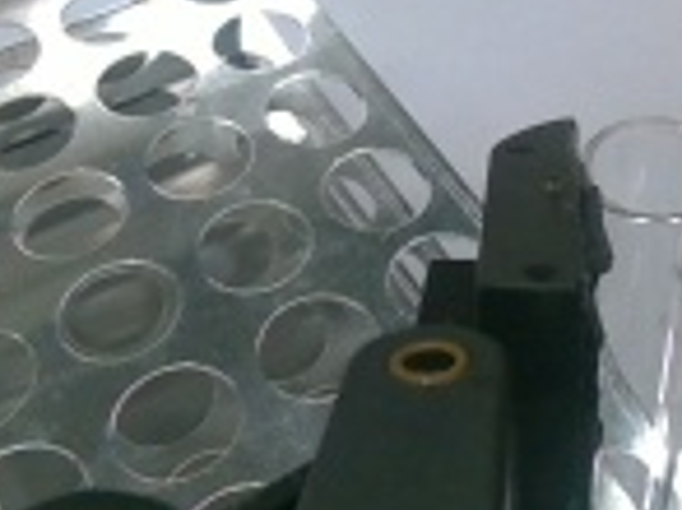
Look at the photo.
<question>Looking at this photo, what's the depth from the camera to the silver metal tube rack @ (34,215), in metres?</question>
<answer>0.187 metres</answer>
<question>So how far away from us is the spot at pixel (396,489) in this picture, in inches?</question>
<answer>2.5 inches</answer>
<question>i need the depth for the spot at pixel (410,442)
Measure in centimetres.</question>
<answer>6.7 centimetres</answer>
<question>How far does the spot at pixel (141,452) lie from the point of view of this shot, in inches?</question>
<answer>6.2 inches</answer>
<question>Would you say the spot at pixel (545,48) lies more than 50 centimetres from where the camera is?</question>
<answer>No</answer>
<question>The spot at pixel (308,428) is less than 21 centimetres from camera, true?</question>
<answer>Yes</answer>
